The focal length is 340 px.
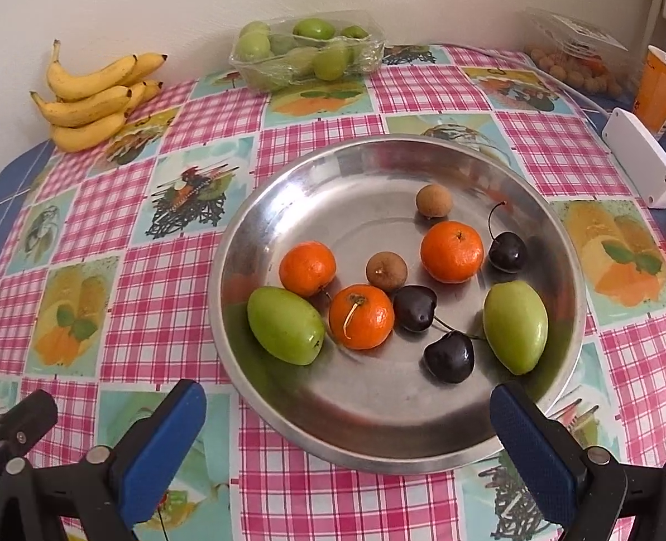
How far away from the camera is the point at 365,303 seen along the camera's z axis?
0.186 metres

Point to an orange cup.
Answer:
(664, 86)

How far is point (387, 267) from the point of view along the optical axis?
0.681ft

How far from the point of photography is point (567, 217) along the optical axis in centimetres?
23.6

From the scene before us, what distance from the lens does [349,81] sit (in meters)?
0.376

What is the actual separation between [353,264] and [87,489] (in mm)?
207

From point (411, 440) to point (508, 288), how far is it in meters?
0.101

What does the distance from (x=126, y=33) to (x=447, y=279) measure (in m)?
0.563

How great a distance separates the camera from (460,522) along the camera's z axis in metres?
0.142

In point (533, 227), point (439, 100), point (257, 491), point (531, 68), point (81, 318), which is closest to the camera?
point (257, 491)

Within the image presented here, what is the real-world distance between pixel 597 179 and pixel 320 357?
30.9 centimetres

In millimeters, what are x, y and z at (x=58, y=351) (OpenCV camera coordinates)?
(-249, 70, 231)

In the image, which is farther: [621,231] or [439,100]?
[439,100]

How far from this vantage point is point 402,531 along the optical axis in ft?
0.474

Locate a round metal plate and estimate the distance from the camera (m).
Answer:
[283, 200], 0.250 m

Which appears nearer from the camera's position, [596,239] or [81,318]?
[596,239]

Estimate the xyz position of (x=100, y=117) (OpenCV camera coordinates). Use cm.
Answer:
(-33.6, -22.2, 37.5)

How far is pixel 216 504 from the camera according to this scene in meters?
0.162

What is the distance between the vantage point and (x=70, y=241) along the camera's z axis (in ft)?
0.987
